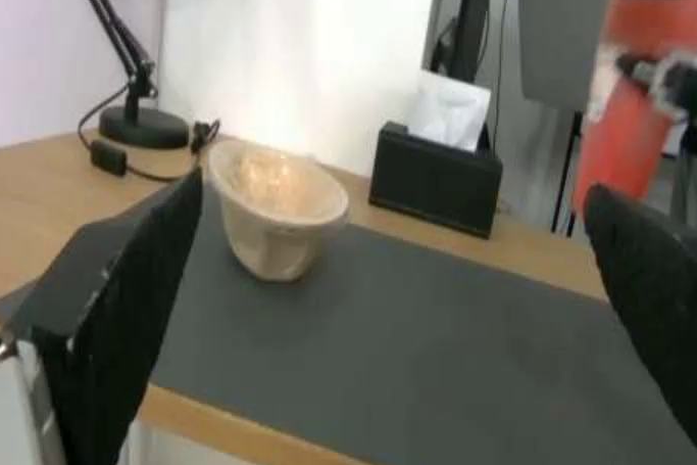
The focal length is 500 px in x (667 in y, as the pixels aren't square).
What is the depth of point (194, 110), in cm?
99.5
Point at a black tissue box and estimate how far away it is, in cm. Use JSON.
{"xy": [427, 180], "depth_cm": 76.9}
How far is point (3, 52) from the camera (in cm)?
101.4
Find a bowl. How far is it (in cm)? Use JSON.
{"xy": [284, 228], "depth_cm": 43.9}
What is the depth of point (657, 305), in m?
0.101
